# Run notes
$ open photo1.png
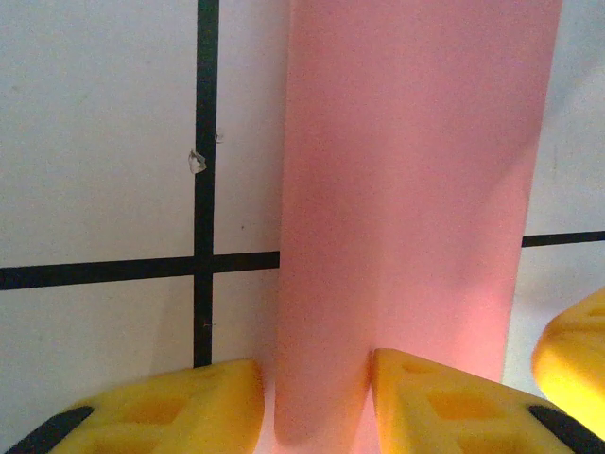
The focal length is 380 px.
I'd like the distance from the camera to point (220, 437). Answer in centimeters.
about 6.8 cm
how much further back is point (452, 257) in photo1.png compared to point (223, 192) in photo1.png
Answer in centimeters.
about 3.0 cm
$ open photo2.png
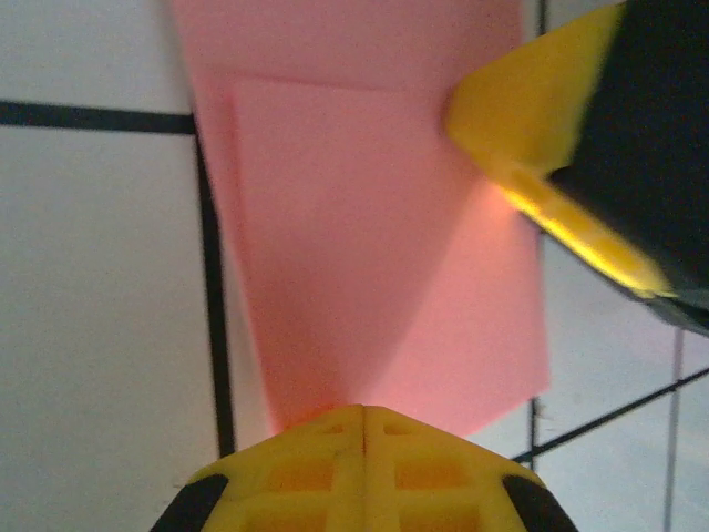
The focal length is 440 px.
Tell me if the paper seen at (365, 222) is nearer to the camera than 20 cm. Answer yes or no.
yes
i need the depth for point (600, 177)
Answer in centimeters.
about 8.0 cm
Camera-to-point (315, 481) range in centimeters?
about 7.3 cm
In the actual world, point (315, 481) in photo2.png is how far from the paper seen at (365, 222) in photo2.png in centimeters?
about 5.7 cm
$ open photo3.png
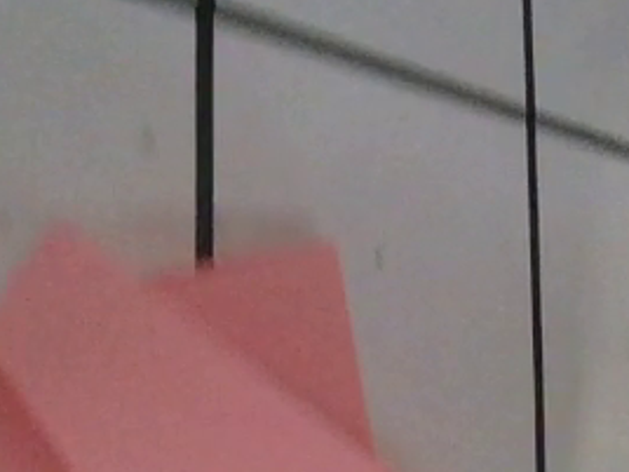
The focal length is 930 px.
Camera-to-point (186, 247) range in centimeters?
about 17.0 cm
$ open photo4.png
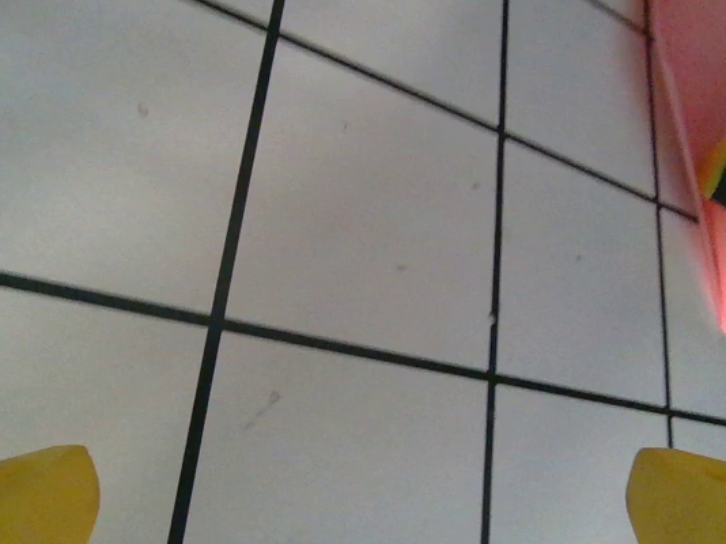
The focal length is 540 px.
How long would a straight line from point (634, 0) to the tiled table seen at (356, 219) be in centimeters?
about 23.1 cm
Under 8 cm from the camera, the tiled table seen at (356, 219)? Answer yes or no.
no
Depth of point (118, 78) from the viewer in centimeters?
about 15.2 cm
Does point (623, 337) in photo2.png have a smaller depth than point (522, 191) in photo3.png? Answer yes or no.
yes
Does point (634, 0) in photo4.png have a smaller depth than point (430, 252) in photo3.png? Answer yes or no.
no
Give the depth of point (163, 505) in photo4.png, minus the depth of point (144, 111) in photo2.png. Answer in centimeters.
5.5 cm
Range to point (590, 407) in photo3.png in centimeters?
about 24.4 cm
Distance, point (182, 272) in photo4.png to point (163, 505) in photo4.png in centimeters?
about 6.1 cm
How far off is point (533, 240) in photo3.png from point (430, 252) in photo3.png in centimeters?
about 4.0 cm
